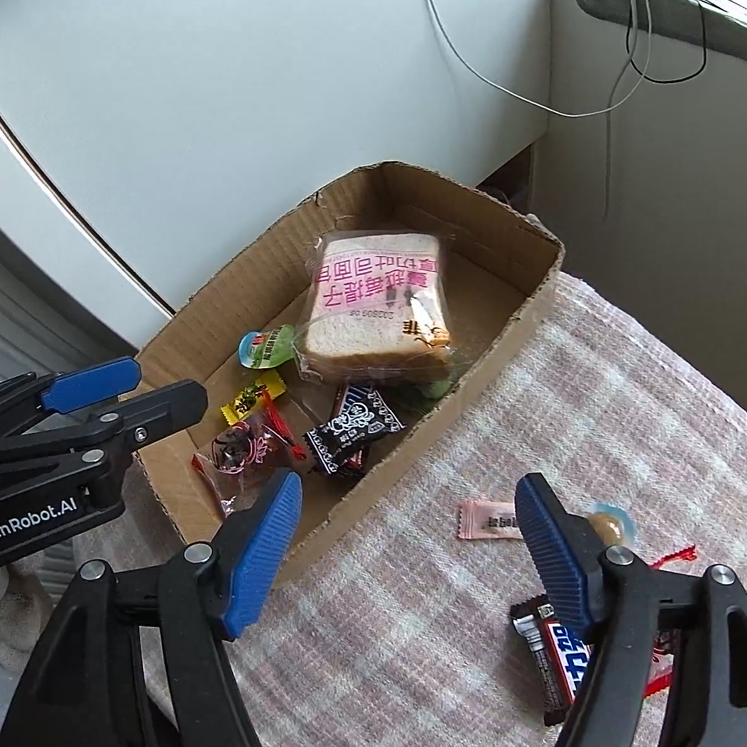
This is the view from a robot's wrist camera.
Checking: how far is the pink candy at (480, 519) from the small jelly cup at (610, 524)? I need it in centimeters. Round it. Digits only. 7
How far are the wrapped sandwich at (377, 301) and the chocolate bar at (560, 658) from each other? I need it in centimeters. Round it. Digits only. 22
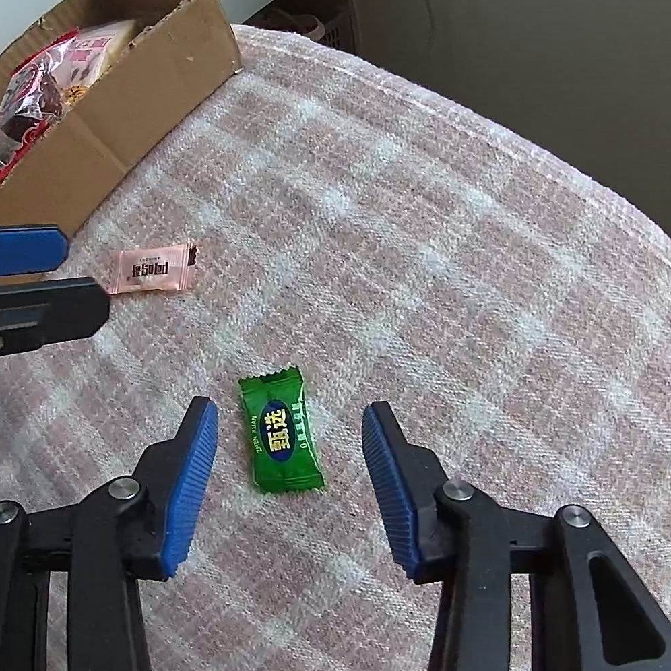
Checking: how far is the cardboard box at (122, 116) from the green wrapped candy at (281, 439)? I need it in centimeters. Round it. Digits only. 17
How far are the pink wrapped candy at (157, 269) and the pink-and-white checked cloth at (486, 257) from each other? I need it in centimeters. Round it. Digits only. 14
